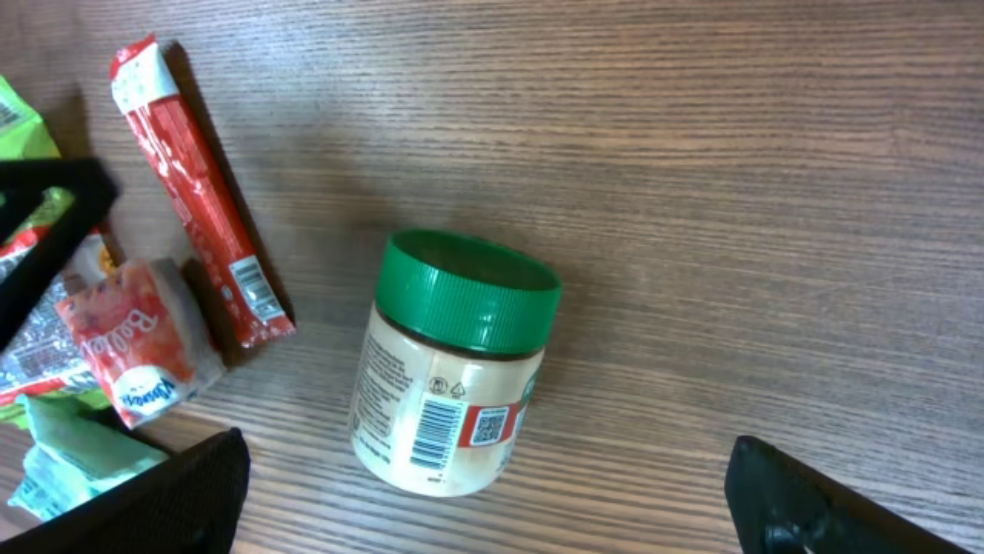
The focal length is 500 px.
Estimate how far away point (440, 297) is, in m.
0.15
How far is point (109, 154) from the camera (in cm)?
26.4
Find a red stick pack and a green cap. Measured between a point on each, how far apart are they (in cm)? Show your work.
Red stick pack: pixel (148, 99), depth: about 23.1 cm
Green cap: pixel (466, 291), depth: about 15.4 cm
Offset in the image plane: about 17.5 cm
Depth offset = 23.1 - 15.4 = 7.7 cm
Total distance = sqrt(offset in the image plane^2 + depth offset^2) = sqrt(17.5^2 + 7.7^2) = 19.1 cm
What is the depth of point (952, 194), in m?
0.17
